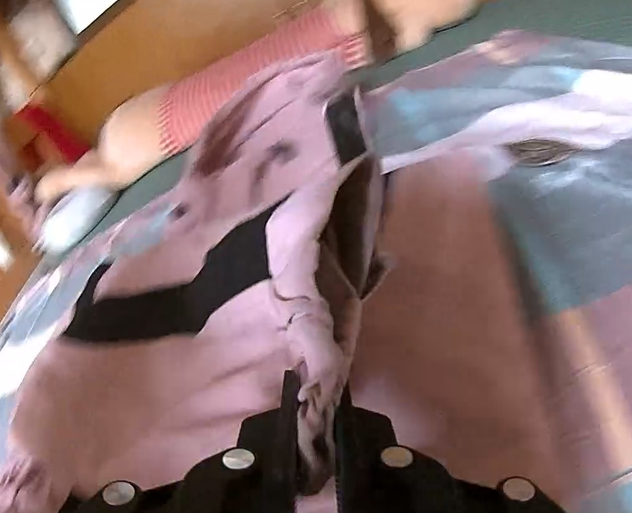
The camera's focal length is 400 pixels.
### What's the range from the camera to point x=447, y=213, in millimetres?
235 mm

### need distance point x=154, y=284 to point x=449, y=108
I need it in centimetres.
37 cm

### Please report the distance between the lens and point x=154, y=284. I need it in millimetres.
289 mm

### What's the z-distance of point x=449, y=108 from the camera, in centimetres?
43 cm

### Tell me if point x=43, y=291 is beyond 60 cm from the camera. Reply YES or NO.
YES

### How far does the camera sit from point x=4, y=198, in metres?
0.83 m

